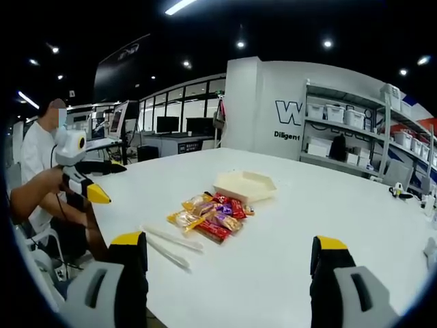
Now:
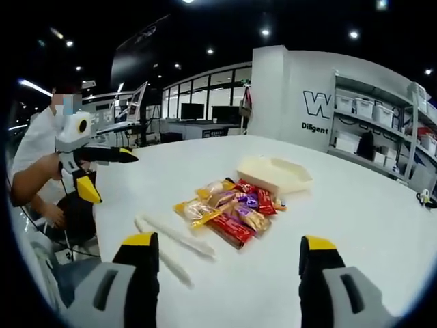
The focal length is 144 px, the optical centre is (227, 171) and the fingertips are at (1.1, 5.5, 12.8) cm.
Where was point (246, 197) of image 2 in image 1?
[222, 207]
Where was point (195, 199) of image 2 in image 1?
[183, 211]
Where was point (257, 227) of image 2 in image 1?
[232, 228]
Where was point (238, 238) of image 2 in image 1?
[219, 236]
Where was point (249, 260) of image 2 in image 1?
[228, 252]
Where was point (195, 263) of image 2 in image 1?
[190, 256]
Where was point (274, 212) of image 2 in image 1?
[245, 216]
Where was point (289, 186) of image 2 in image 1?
[256, 196]
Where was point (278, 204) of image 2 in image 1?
[248, 210]
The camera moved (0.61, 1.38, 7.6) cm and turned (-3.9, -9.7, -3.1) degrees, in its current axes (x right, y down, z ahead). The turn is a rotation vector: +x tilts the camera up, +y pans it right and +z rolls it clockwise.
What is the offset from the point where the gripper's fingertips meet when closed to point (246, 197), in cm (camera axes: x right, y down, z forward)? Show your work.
Match in image 1: (222, 207)
Lens distortion: small
Without the rotation = (222, 207) rotated by (3.9, 9.7, 3.1) degrees = (245, 197)
Shift in x = 245 - 246 = -1 px, too small to triangulate
Estimated depth: about 26.9 cm
Right of the camera: about 3.6 cm
Down from the camera: about 5.0 cm
From the fingertips = (right, down, depth) - fingertips = (3.6, 5.0, 26.9) - (1.1, 5.5, 12.8) = (2.5, -0.5, 14.1) cm
Between the fingers? no
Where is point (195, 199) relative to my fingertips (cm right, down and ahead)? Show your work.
Match in image 1: (183, 211)
Lens distortion: too large to triangulate
Estimated depth: about 23.8 cm
Right of the camera: about -5.4 cm
Down from the camera: about 4.9 cm
From the fingertips = (right, down, depth) - fingertips = (-5.4, 4.9, 23.8) - (1.1, 5.5, 12.8) = (-6.5, -0.6, 11.0) cm
Between the fingers? no
